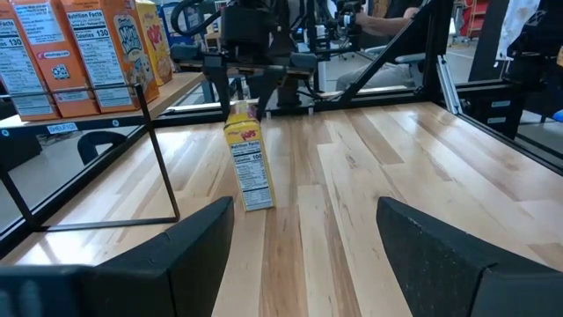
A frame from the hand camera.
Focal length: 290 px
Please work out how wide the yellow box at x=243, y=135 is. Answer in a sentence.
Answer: The width of the yellow box at x=243, y=135 is 4 cm.
